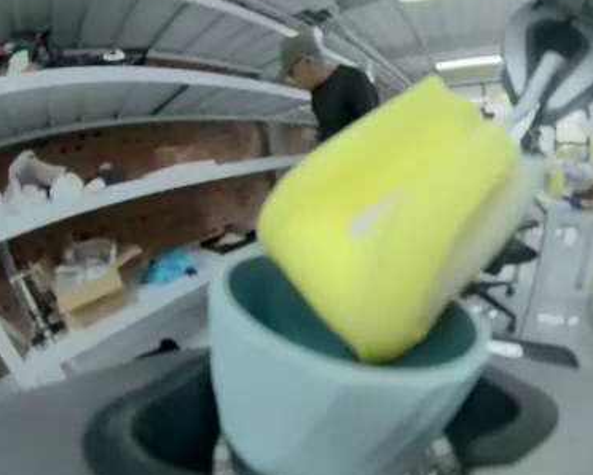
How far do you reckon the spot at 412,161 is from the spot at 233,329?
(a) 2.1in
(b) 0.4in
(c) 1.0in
a
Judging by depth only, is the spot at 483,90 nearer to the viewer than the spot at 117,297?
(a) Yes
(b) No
b
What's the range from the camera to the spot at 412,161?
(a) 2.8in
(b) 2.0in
b
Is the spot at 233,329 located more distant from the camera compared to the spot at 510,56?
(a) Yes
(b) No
b
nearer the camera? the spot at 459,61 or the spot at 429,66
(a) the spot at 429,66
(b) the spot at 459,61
b
